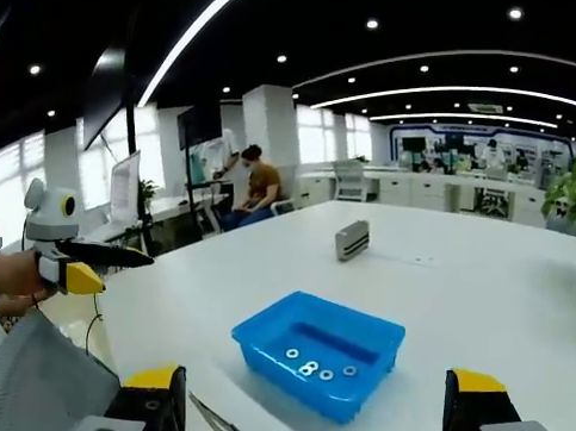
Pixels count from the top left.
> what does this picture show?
a blue plastic bin with a few small rings in it and a small grey block on a white table, in a bright office with people in the background.
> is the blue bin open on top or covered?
open on top
> Pick the farther one: point x=335, y=122 or point x=196, y=156.
Point x=335, y=122.
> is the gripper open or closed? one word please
open
